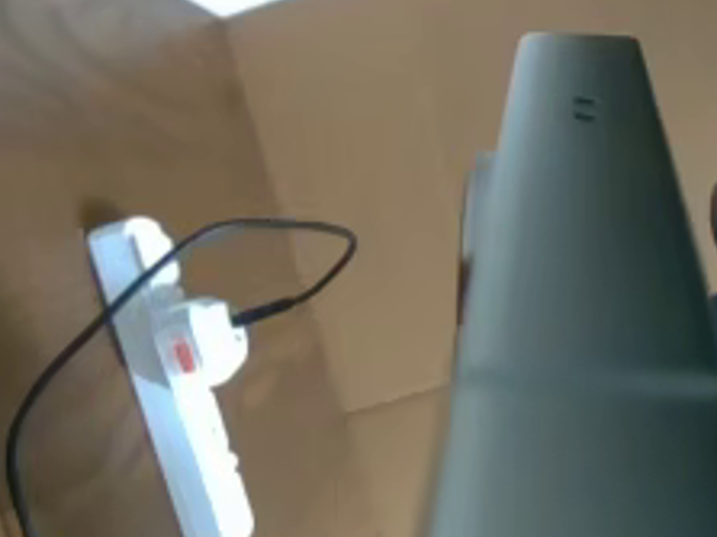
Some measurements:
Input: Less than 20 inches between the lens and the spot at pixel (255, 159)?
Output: No.
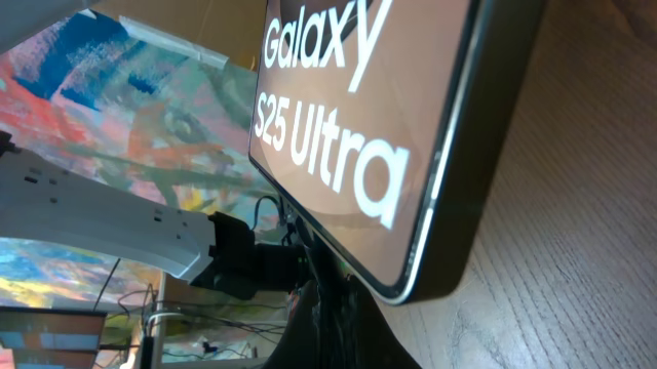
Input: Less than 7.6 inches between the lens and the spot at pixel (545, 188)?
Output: No.
